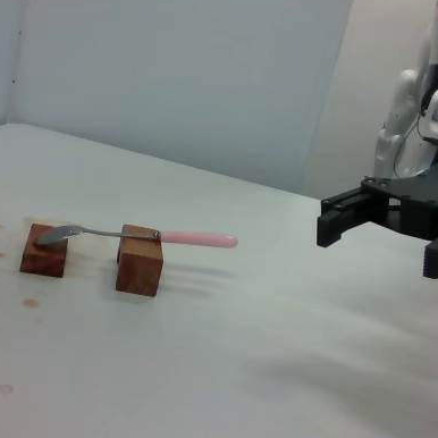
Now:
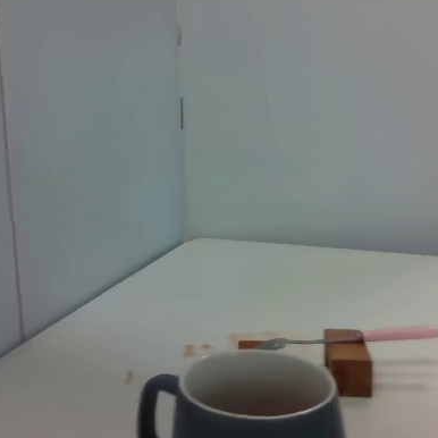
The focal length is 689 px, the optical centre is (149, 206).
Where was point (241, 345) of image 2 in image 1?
[33, 228]
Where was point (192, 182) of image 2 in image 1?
[25, 60]
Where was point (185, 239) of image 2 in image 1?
[7, 122]
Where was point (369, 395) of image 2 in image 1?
[152, 294]
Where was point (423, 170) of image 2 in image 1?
[257, 95]
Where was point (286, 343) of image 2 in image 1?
[81, 231]
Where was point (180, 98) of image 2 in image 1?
out of view
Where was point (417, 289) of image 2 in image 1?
[224, 207]
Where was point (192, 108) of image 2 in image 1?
out of view
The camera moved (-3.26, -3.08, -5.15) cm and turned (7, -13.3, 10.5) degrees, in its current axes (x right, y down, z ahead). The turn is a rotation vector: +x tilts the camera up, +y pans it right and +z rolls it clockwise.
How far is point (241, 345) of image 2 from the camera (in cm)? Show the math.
In image 1: (33, 228)
Lens distortion: small
Without the rotation = (33, 228) rotated by (-7, 13.3, -10.5) degrees = (207, 318)
Disparity in x = 207 - 241 = -34 px
Pixels from centre = 207 - 149 = 58 px
Depth = (focal length * move right - pixels from centre * move ahead) / disparity = (689 * (-3.26) - 58 * (-5.15)) / (-34) = (-2246.14 - (-298.7)) / (-34) = -1947.44 / (-34) = 57.3 cm
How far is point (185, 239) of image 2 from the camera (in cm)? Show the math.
In image 1: (7, 122)
Lens distortion: small
Without the rotation = (7, 122) rotated by (-7, 13.3, -10.5) degrees = (164, 219)
Disparity in x = 164 - 185 = -21 px
Pixels from centre = 164 - 149 = 15 px
Depth = (focal length * move right - pixels from centre * move ahead) / disparity = (689 * (-3.26) - 15 * (-5.15)) / (-21) = (-2246.14 - (-77.25)) / (-21) = -2168.89 / (-21) = 103.3 cm
